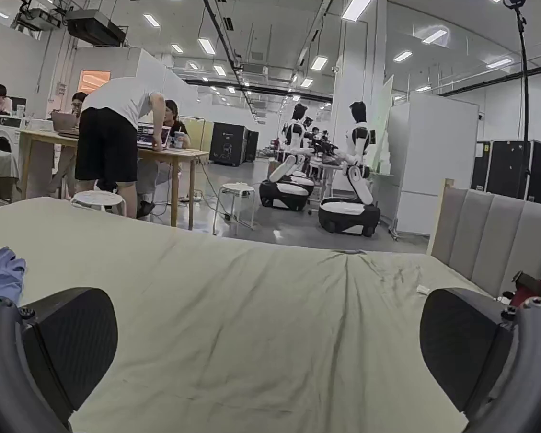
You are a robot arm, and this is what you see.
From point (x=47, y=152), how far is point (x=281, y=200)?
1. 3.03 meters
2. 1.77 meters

1.

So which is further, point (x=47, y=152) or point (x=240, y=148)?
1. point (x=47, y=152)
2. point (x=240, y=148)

2.

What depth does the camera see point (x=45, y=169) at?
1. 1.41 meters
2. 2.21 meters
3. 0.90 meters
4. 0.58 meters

2.

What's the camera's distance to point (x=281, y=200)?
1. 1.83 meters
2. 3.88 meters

2.

